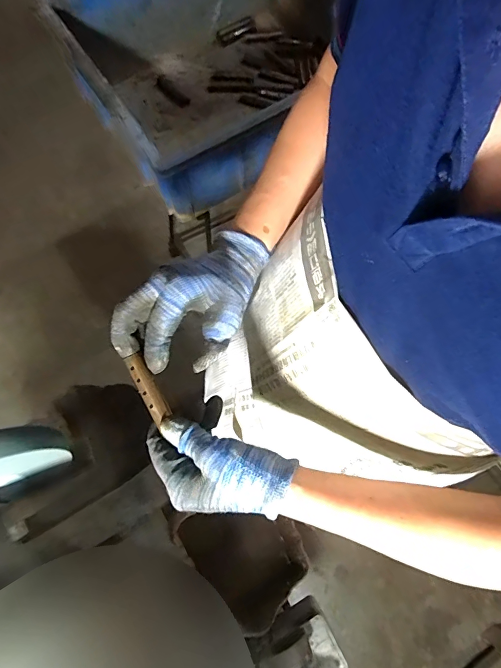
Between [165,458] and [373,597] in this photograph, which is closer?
[165,458]

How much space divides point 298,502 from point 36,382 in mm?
1209

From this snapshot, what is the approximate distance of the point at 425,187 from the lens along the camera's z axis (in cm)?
20.3

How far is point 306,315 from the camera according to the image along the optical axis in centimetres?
34.1

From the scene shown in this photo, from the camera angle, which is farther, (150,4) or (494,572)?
(150,4)

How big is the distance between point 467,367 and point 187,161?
1.583ft

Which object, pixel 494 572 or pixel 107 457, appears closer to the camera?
pixel 494 572

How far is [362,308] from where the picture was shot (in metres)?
0.282

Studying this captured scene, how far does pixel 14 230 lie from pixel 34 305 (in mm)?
260

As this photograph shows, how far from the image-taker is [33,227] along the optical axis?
1462 mm

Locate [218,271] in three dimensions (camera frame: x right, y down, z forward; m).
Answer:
(-0.026, -0.053, 0.350)

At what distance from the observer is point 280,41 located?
2.780 ft

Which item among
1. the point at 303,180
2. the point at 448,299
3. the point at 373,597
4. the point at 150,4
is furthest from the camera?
the point at 373,597

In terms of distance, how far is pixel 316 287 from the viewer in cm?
32.2

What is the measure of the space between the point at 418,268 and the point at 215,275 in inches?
6.74

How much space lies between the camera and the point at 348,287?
0.288 meters

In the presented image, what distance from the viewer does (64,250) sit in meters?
1.562

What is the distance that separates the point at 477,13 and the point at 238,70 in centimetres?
78.6

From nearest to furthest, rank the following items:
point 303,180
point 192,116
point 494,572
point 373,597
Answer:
point 494,572 → point 303,180 → point 192,116 → point 373,597

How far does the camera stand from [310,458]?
1.669 feet

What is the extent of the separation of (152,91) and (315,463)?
74.4cm

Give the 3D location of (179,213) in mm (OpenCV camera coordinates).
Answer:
(-119, -204, 705)

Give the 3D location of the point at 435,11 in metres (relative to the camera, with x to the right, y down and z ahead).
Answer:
(0.083, -0.145, 0.182)
